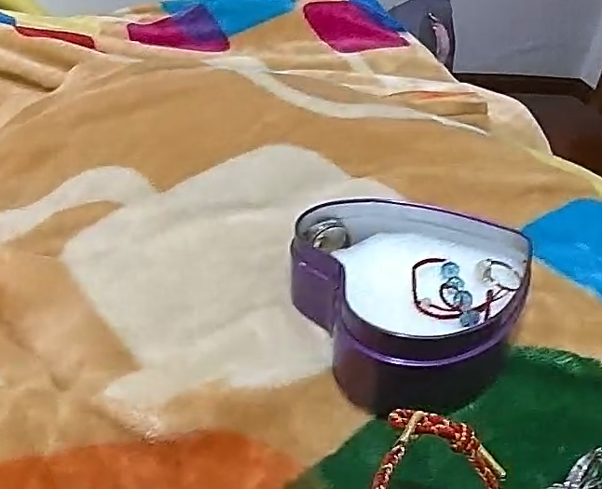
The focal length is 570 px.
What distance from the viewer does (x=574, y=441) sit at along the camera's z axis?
18.3 cm

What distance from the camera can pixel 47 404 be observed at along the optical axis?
0.16 metres

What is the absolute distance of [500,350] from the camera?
197mm

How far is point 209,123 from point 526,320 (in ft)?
0.68

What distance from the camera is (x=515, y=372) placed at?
209 millimetres

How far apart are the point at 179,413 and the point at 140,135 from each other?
0.19 metres

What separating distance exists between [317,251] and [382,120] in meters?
0.18

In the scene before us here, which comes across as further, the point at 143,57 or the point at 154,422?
the point at 143,57

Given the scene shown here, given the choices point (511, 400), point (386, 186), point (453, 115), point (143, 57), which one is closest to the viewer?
point (511, 400)

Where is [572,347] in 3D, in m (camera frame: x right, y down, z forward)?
(0.115, 0.041, 0.221)

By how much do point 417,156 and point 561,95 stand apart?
6.757 ft

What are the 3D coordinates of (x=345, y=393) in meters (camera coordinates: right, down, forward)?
(0.016, 0.053, 0.200)

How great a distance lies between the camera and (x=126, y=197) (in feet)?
0.94

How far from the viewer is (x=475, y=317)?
20.0cm

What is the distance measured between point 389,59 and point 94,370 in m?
0.57

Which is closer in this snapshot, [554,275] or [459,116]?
[554,275]

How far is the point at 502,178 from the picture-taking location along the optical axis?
1.088 feet

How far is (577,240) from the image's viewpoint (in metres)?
0.29

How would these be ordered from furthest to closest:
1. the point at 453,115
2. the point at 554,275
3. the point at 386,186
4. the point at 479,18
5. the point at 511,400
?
the point at 479,18 > the point at 453,115 > the point at 386,186 > the point at 554,275 > the point at 511,400

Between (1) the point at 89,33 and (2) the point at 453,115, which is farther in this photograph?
(1) the point at 89,33

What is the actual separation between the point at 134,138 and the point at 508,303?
22.1 cm

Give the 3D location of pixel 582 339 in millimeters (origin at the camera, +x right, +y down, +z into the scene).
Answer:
(123, 38, 228)

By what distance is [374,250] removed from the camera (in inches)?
9.79
